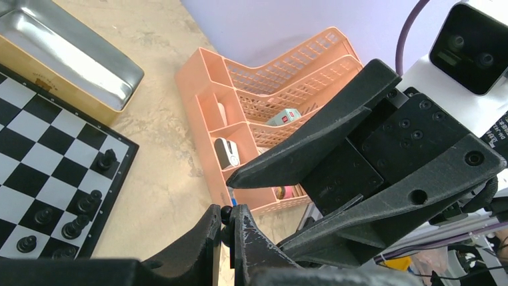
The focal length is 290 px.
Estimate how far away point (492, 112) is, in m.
0.161
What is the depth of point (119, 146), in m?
0.411
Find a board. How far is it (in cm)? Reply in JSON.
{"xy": [33, 143], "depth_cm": 32.9}
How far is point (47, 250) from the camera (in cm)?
29.2
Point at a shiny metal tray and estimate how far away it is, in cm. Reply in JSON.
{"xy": [33, 23], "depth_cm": 41.6}
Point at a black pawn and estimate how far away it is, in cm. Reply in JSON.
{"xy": [107, 159], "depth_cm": 38.0}
